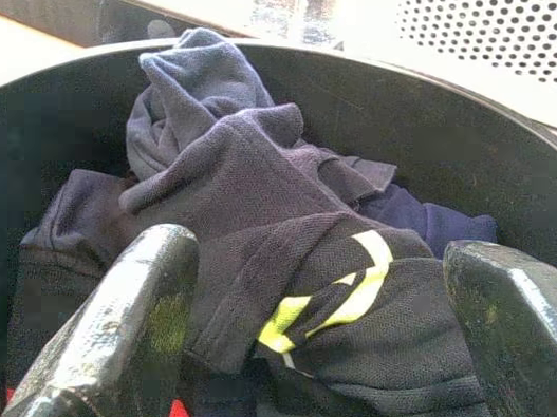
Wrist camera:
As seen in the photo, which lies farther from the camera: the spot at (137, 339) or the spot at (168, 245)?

spot at (168, 245)

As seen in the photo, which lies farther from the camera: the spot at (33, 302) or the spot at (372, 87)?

spot at (372, 87)

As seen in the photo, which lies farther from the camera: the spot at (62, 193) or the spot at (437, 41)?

spot at (437, 41)

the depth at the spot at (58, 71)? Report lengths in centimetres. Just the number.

23.3

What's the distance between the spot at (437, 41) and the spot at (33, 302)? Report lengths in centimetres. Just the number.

28.9

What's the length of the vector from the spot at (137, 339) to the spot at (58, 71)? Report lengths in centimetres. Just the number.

21.9

